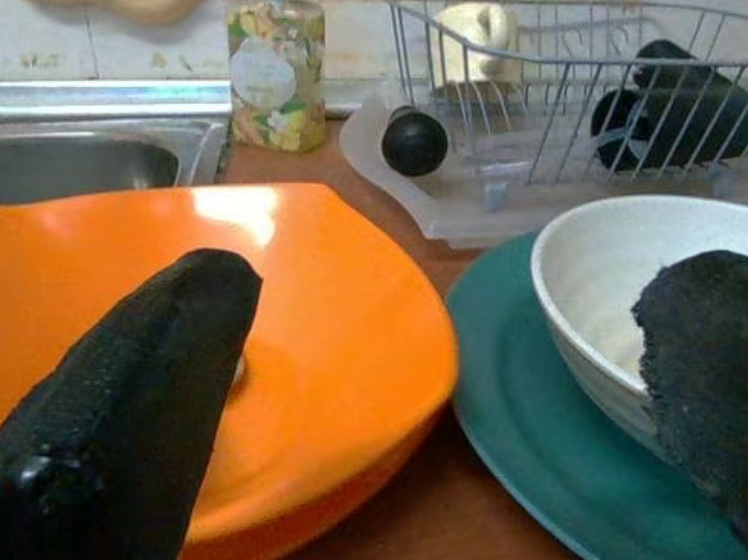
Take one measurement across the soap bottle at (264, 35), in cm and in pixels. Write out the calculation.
Physical size: about 7.7 cm
Opposite edges: (229, 35), (324, 35)
Apparent size = 324 - 229 = 95 px
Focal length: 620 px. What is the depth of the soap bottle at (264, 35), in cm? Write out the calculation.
Distance from the camera = focal length * physical size / apparent size = 620 * 7.7 / 95 = 50.3 cm
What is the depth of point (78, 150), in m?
0.542
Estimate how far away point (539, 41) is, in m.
0.640
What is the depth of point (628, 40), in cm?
66.2
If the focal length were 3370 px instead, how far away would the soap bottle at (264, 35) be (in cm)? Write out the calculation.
Distance from the camera = focal length * physical size / apparent size = 3370 * 7.7 / 95 = 273.1 cm
